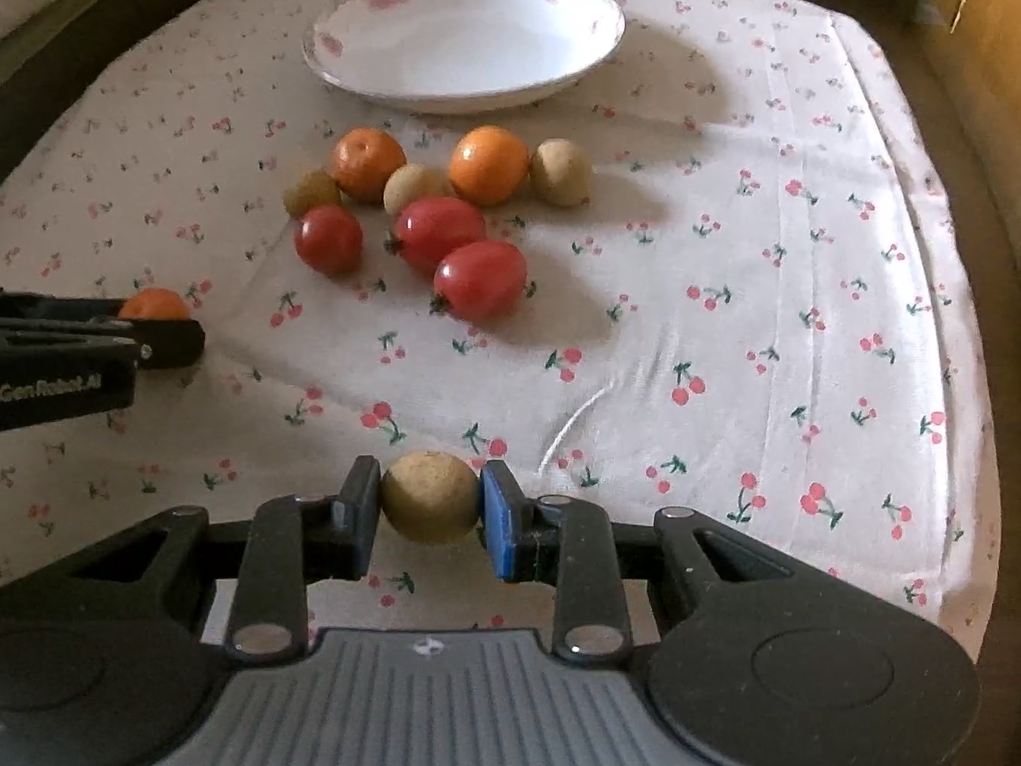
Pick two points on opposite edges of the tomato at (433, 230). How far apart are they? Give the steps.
Physical span ≈ 3.4 cm
Endpoints: (400, 255), (469, 204)
Span in pixels = sqrt((469 - 400)^2 + (255 - 204)^2) = 86 px
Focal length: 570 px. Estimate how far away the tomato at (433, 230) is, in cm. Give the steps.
Distance from the camera = focal length * physical span / span in pixels = 570 * 3.4 / 86 = 22.5 cm
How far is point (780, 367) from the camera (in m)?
0.187
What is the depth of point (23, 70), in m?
0.323
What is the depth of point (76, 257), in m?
0.269
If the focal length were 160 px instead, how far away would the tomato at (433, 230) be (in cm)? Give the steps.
Distance from the camera = focal length * physical span / span in pixels = 160 * 3.4 / 86 = 6.3 cm
